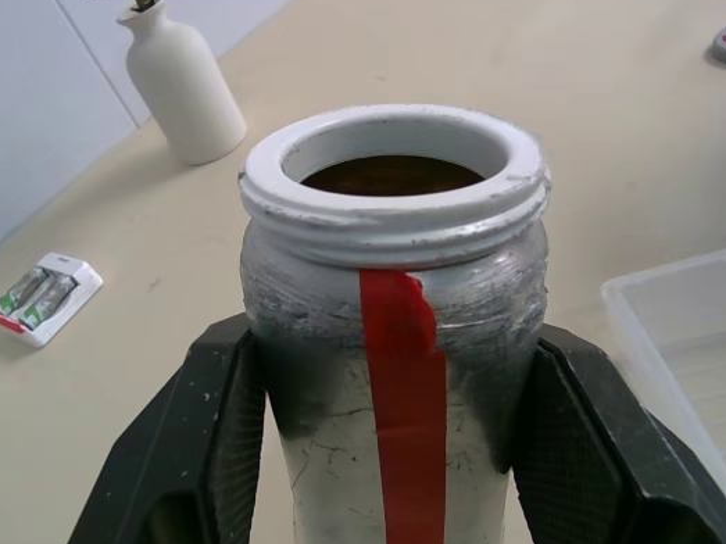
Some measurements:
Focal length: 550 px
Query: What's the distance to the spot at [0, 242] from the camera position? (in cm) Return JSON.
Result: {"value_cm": 53.9}
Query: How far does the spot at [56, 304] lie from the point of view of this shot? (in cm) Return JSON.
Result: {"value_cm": 40.2}
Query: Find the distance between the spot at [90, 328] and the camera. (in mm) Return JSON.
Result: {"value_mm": 388}
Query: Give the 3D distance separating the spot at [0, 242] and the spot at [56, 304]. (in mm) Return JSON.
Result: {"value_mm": 199}
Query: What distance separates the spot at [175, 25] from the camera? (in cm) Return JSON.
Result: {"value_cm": 46.9}
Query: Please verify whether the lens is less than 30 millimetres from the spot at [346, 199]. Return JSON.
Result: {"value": false}
